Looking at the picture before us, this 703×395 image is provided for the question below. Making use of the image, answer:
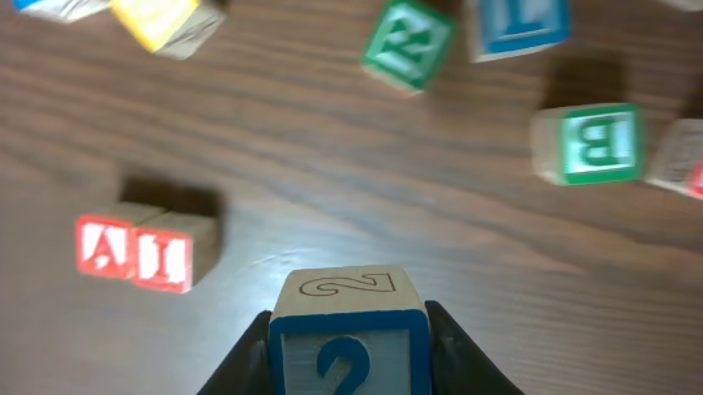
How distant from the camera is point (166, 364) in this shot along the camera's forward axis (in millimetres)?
249

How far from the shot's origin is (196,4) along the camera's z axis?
0.176 m

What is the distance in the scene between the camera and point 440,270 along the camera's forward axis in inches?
8.60

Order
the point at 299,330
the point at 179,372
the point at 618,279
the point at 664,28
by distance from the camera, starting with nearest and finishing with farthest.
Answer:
the point at 299,330 < the point at 664,28 < the point at 618,279 < the point at 179,372

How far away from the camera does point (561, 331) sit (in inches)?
8.58

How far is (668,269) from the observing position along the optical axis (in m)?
0.206

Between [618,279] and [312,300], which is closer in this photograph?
[312,300]

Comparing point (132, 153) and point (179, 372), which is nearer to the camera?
point (132, 153)

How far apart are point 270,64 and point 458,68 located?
91 millimetres

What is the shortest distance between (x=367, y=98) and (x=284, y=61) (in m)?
0.044

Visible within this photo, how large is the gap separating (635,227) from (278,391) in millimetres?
195

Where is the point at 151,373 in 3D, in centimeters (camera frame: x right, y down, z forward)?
(-12.0, 10.6, 25.1)

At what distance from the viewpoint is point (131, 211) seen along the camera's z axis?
217 mm

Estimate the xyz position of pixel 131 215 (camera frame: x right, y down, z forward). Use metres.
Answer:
(-0.112, 0.009, 0.210)

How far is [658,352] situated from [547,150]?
0.122 metres

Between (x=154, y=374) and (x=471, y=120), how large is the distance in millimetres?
231

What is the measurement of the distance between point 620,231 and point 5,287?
345mm

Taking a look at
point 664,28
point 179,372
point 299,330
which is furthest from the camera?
point 179,372

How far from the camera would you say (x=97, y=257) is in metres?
0.205

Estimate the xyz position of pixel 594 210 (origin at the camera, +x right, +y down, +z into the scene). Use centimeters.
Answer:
(11.5, 0.6, 20.4)

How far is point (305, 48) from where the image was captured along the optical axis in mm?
203

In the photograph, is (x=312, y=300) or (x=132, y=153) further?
(x=132, y=153)

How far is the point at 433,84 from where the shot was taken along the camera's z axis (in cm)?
20.0
